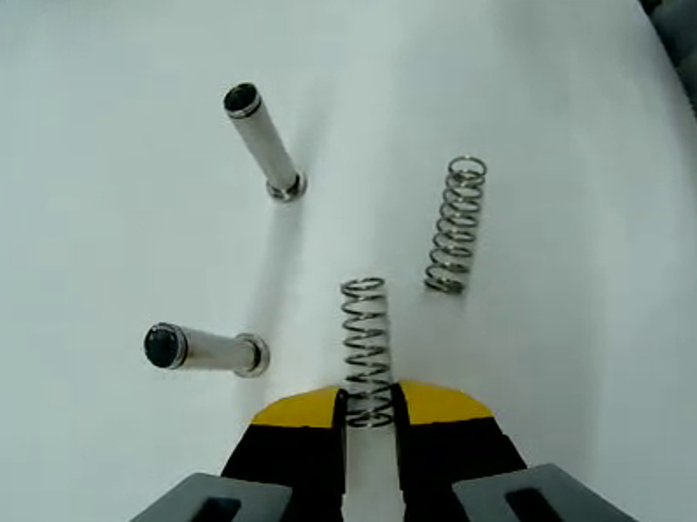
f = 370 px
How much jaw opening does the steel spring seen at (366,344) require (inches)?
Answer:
That'd be about 0.7 in.
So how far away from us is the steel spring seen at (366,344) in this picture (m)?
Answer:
Close to 0.133 m.
